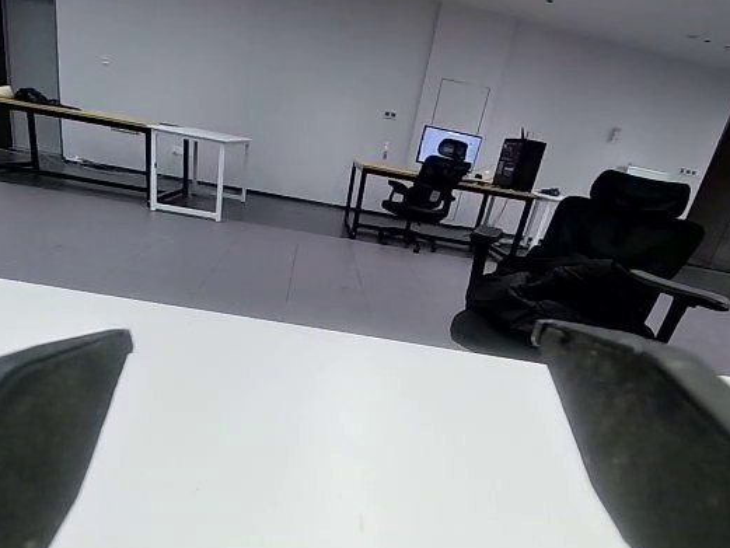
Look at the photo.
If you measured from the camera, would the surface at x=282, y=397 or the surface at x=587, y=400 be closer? Pretty sure it's the surface at x=587, y=400.
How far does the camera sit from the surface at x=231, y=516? I'd say 19.8 centimeters.
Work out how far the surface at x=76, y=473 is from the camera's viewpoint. Depth: 7.5 centimeters.
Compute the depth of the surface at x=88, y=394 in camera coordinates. Maybe 7.9 centimeters.
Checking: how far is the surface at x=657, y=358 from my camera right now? Approximately 6.5 centimeters.
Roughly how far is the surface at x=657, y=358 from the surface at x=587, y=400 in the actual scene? The distance is about 1.7 centimeters.
